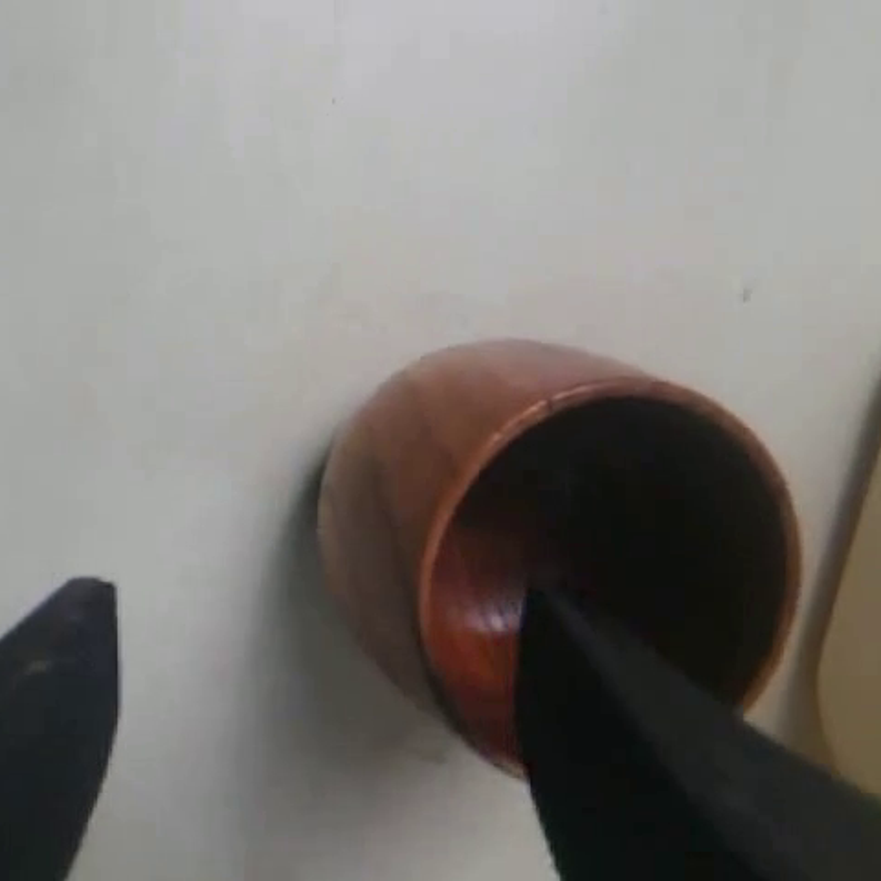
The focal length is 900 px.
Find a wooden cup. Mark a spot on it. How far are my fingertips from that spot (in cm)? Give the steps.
Where the fingertips would meet: at (325, 642), depth ≈ 12.0 cm
Wooden cup: at (509, 467), depth ≈ 20.2 cm
Ahead = object depth - fingertip depth = 20.2 - 12.0 = 8.2 cm
Right of the fingertips ≈ 4.1 cm
Down from the fingertips ≈ -1.7 cm
Distance = √(ahead² + right² + down²) = √(8.2² + 4.1² + (-1.7)²) = 9.3 cm
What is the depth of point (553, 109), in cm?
21.4
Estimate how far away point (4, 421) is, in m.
0.19
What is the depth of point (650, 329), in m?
0.23
